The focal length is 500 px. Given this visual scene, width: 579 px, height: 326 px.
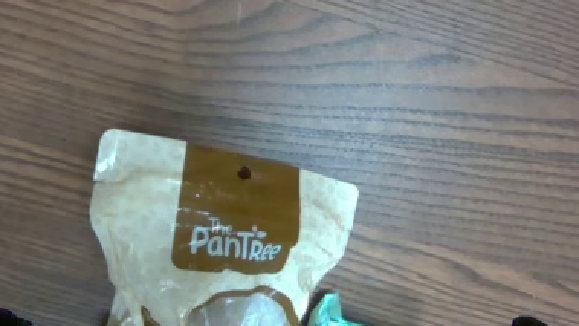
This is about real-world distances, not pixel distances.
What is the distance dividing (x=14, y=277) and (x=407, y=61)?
27.2 centimetres

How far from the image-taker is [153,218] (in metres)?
0.243

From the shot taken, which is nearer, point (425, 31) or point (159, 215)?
point (159, 215)

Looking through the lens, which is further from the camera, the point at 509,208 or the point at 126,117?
the point at 509,208

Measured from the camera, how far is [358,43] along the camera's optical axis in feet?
1.005

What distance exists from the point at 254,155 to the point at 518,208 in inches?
6.76

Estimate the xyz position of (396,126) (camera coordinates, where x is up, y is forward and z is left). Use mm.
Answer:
(23, 311, -66)

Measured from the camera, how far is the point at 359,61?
0.307m

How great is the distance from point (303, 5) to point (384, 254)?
0.529 ft

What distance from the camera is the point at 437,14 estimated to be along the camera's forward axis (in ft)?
1.022

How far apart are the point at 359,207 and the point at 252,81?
0.101 meters

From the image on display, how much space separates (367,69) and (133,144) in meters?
0.147

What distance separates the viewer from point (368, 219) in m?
0.312

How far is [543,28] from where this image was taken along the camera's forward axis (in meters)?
0.320

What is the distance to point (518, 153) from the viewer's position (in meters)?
0.321

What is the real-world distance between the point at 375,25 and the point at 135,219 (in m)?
0.183

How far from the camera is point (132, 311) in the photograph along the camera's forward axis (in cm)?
27.9

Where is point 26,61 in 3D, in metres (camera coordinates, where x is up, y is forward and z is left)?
(0.060, 0.284, 0.155)

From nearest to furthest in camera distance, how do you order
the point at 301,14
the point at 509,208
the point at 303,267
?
1. the point at 303,267
2. the point at 301,14
3. the point at 509,208

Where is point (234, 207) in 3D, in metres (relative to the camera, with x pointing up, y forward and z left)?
(-0.023, 0.258, 0.029)

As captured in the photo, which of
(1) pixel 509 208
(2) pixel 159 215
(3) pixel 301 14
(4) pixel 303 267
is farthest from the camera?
(1) pixel 509 208

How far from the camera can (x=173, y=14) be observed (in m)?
0.293

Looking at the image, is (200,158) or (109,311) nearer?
(200,158)
